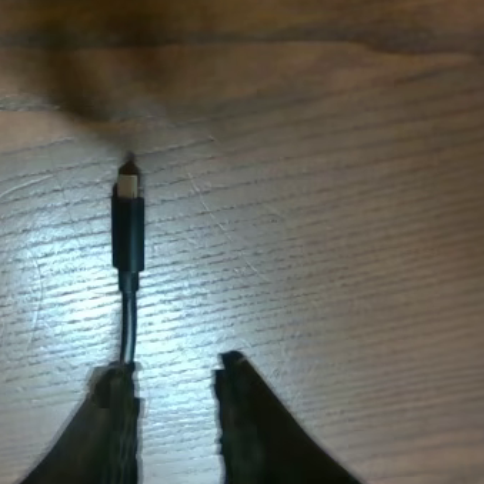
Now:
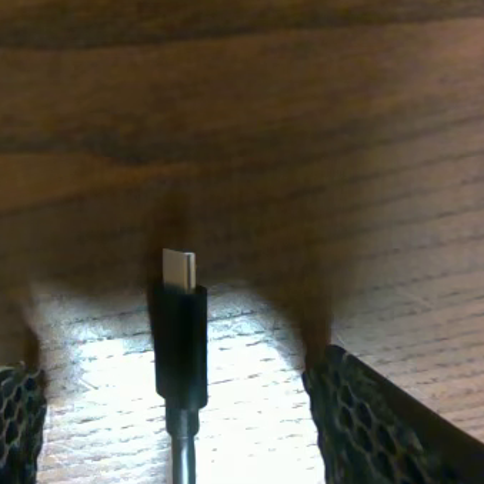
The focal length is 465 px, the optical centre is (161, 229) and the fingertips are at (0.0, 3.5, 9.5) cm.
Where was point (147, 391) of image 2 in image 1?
[106, 272]
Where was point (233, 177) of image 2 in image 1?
[162, 130]
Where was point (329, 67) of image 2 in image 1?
[218, 66]
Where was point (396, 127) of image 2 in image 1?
[259, 104]
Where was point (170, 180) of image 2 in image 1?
[124, 131]
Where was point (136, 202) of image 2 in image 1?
[103, 144]
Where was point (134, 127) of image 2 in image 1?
[103, 98]
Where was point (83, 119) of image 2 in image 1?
[70, 91]
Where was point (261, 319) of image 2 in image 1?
[180, 223]
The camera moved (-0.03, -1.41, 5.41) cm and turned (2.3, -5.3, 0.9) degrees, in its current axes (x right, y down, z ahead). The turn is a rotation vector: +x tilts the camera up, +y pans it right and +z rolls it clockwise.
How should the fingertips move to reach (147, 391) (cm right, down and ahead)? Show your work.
Same point in image 1: (106, 272)
Lens distortion: small
With the camera's turn undone = (106, 272) rotated by (-2.3, 5.3, -0.9) degrees = (150, 291)
Shift in y = 291 - 391 = -100 px
Pixels from centre = 291 - 229 = 62 px
Depth = (focal length · move down - pixels from centre · move ahead) / shift = (465 · (-1.41) - 62 · 5.41) / (-100) = (-655.65 - 335.42) / (-100) = -991.07 / (-100) = 9.9 cm
Right of the camera = (x - centre x) · depth / focal length = (147 - 161) · 9.9 / 465 = -0.3 cm
Down from the camera = (y - centre y) · depth / focal length = (391 - 229) · 9.9 / 465 = 3.4 cm
Offset = (right, down, depth) - fingertips = (-0.3, 3.4, 9.9) - (0.0, 3.5, 9.5) = (-0.3, -0.1, 0.4) cm
Between the fingers? yes
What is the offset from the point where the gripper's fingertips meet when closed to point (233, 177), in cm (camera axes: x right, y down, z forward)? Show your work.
Same point in image 1: (162, 130)
Lens distortion: small
With the camera's turn undone = (162, 130) rotated by (-2.3, 5.3, -0.9) degrees = (204, 149)
Shift in x = 204 - 233 = -29 px
Pixels from centre = 204 - 161 = 43 px
Depth = (focal length · move right - pixels from centre · move ahead) / shift = (465 · (-0.03) - 43 · 5.41) / (-29) = (-13.95 - 232.63) / (-29) = -246.58 / (-29) = 8.5 cm
Right of the camera = (x - centre x) · depth / focal length = (233 - 161) · 8.5 / 465 = 1.3 cm
Down from the camera = (y - centre y) · depth / focal length = (177 - 229) · 8.5 / 465 = -1.0 cm
Offset = (right, down, depth) - fingertips = (1.3, -1.0, 8.5) - (0.0, 3.5, 9.5) = (1.3, -4.5, -1.0) cm
Between the fingers? no
